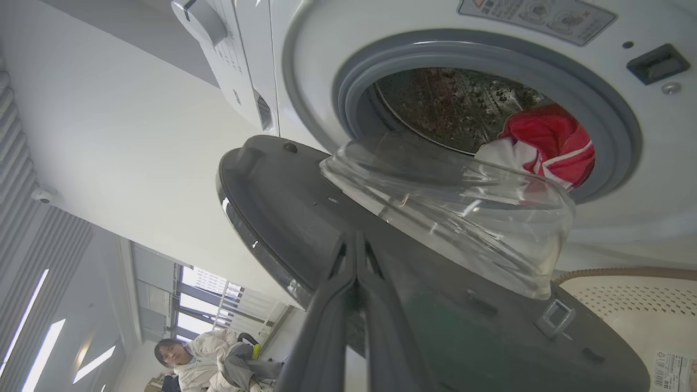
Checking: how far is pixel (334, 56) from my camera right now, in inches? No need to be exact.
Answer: 9in or so.
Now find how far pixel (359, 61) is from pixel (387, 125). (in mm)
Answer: That's roughly 222mm.
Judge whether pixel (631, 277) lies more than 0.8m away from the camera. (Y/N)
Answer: N.
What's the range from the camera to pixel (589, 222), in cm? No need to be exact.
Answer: Close to 33cm.
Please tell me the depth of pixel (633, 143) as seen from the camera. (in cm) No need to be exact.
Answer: Pixel (633, 143) sits about 19cm away.
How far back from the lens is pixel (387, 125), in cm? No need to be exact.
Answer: Looks like 44cm.
